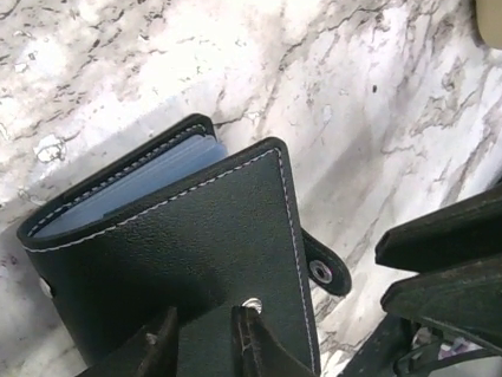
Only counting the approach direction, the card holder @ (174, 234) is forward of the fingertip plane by 0.5 inches.
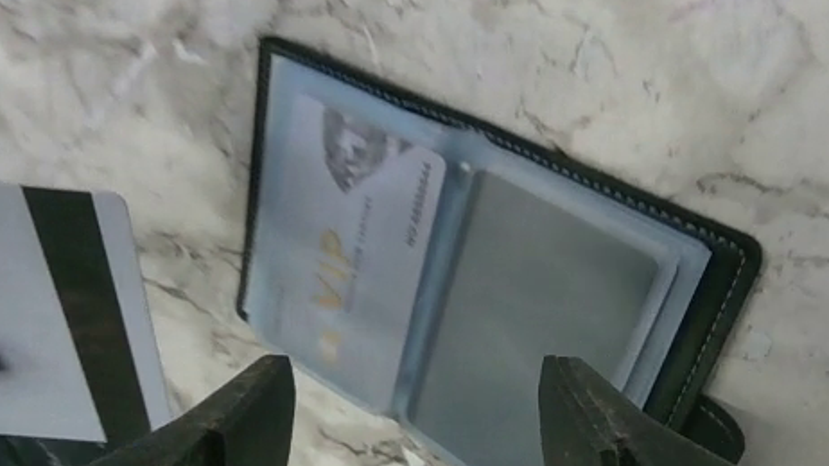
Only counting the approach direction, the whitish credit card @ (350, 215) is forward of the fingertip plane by 3.0 inches.
